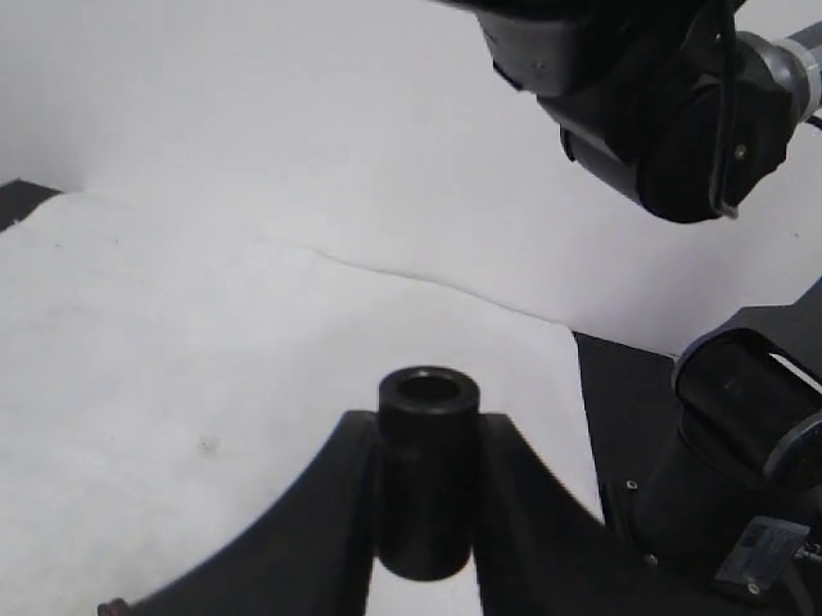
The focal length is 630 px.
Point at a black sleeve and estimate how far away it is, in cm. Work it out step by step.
Location: (428, 481)
Edge pixels: (427, 366), (431, 580)
Apparent size = √((431 − 427)² + (580 − 366)²) = 214 px
True size ≈ 3.6 cm
Distance from the camera = focal length × true size ÷ apparent size = 630 × 3.6 ÷ 214 = 10.6 cm
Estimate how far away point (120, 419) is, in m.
0.45
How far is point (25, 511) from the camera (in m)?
0.37
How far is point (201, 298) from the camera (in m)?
0.61
